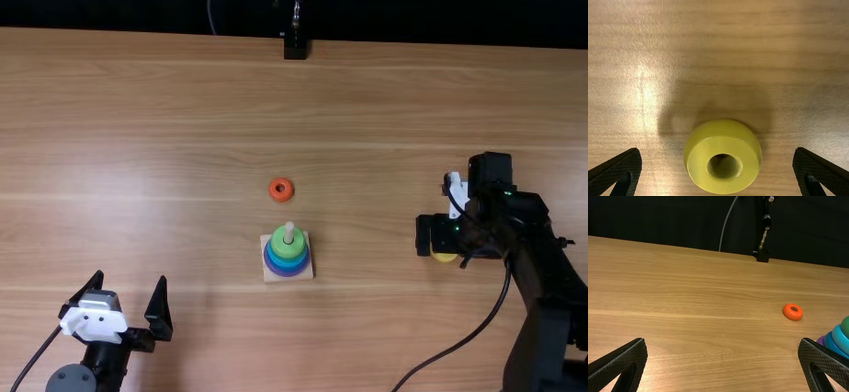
Operator: Guess how far the spot at (702,119) is from the lens.
Robot: 0.106 m.
Operator: Give the 3D distance separating the table at (722,49) and the spot at (702,119).
Robot: 0.047 m.
Operator: Find which of the spot at (645,151) and the table at (722,49) lies farther from the camera.
Robot: The spot at (645,151).
Operator: Find the distance between the spot at (606,66) and the spot at (762,51).
Robot: 0.094 m.
Operator: Find the distance between the spot at (597,38) and the camera.
Robot: 0.091 m.
Operator: From this vantage point, how far off is the spot at (656,157)?
Robot: 0.117 m.
Operator: How far away from the viewer does the spot at (606,66) sit?
Robot: 0.097 m.
